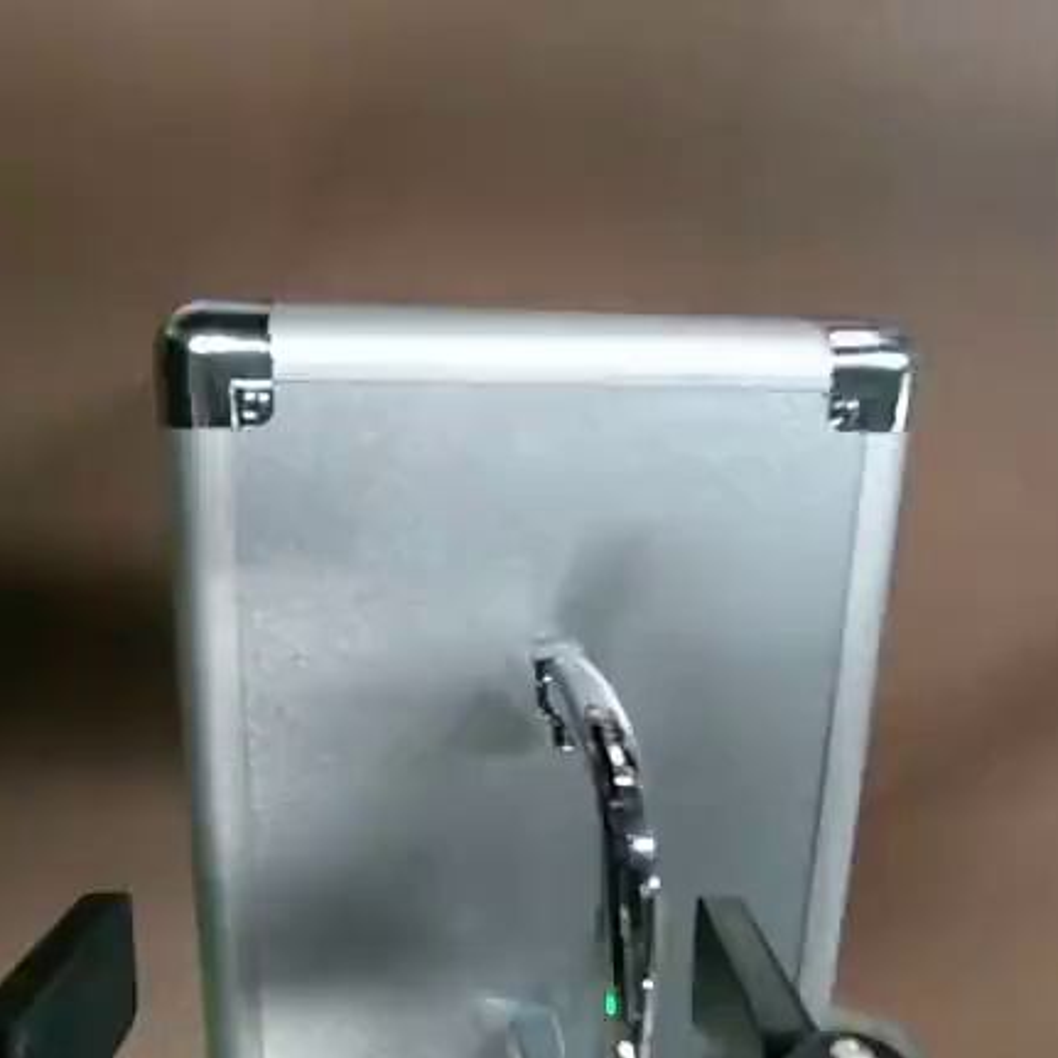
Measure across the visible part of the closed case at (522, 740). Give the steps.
Actual size ≈ 15.1 cm
Opposite edges: (190, 740), (865, 740)
Size in the image = 865 − 190 = 675 px
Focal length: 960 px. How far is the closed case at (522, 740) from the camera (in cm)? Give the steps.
Depth = focal length × actual size ÷ size in the image = 960 × 15.1 ÷ 675 = 21.5 cm
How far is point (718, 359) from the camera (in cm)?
19.2
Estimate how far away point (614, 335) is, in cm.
19.0
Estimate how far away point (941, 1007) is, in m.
0.448
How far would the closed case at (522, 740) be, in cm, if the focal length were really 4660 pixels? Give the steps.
Depth = focal length × actual size ÷ size in the image = 4660 × 15.1 ÷ 675 = 104.2 cm
